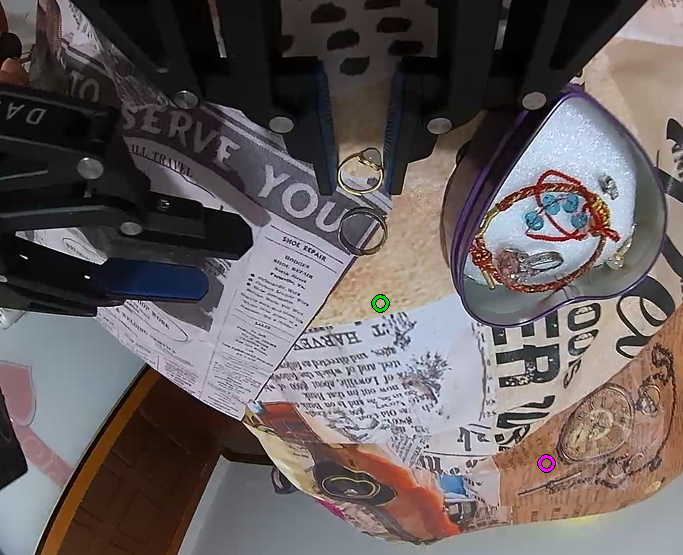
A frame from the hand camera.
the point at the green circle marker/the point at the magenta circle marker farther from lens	the point at the magenta circle marker
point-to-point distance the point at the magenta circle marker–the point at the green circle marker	37.5 centimetres
